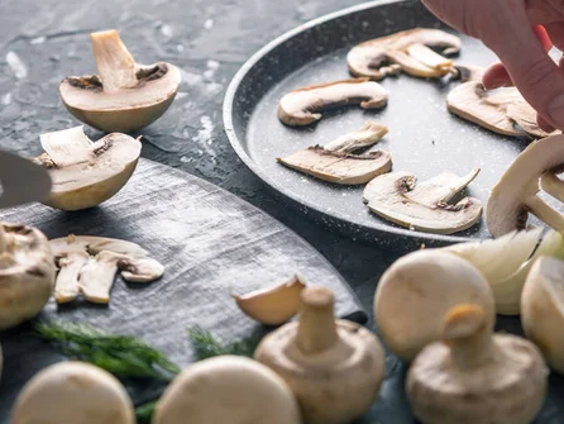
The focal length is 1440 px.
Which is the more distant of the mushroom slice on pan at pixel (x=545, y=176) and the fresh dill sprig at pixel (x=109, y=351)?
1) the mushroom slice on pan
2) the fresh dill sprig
1
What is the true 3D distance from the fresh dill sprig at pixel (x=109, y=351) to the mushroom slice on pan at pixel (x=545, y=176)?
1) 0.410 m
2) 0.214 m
2
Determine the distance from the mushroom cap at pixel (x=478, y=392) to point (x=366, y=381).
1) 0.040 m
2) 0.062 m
1
